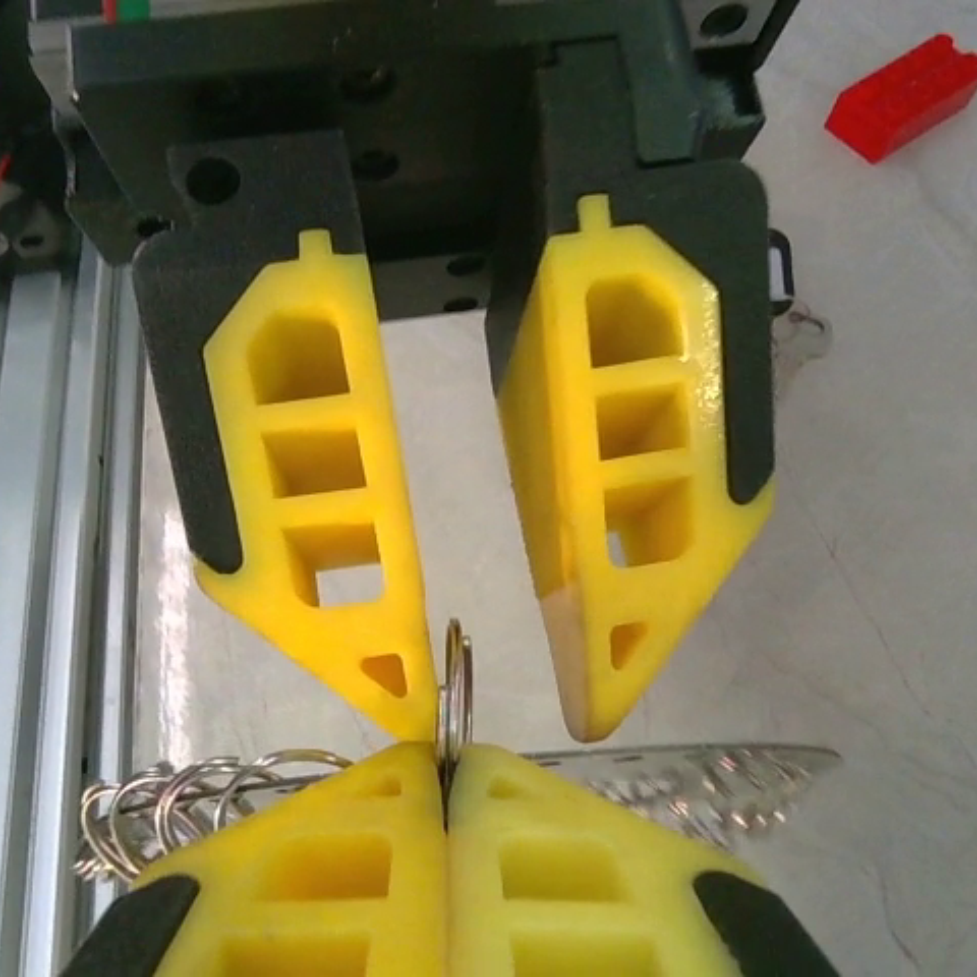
Operator: Looking down from my wrist, is the red block at (927, 86) off to my left?
[A] Yes
[B] No
Robot: B
Operator: How far is the red block at (927, 86) in front of your fingers, counting only the direction they point?
[A] 16 cm
[B] 33 cm
Robot: B
Operator: In the camera's picture, would you move the gripper up or down to point at the red block at (927, 86)?
[A] up
[B] down
Robot: A
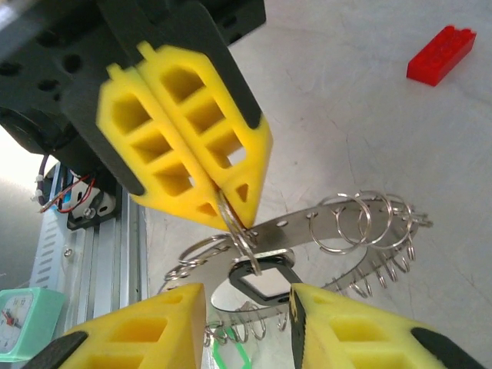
Operator: Looking down from my wrist, is the red block at (448, 48) off to my left?
[A] No
[B] Yes
Robot: A
Operator: How far is the red block at (448, 48) in front of your fingers, counting only the direction they point?
[A] 9 cm
[B] 15 cm
[C] 5 cm
[D] 26 cm
Robot: D
Operator: In the camera's picture, would you move the gripper up or down to point at the red block at (448, 48)?
[A] up
[B] down
Robot: A
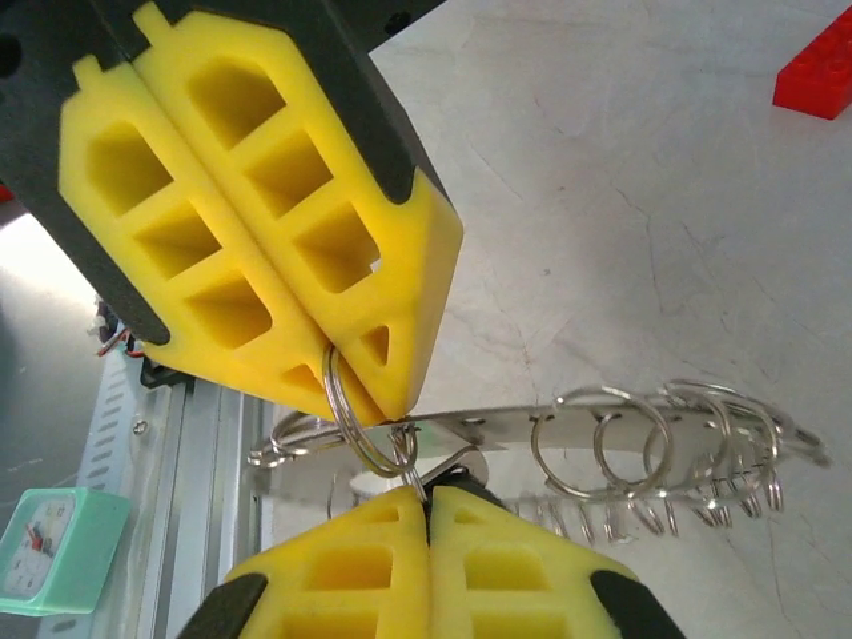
Operator: Looking down from my wrist, is the red block at (815, 85) off to my left?
[A] Yes
[B] No
Robot: B
Operator: How far is the red block at (815, 85) in front of your fingers, counting only the direction they point?
[A] 22 cm
[B] 12 cm
Robot: A
Operator: In the camera's picture, would you move the gripper up or down to point at the red block at (815, 85)?
[A] down
[B] up
Robot: B
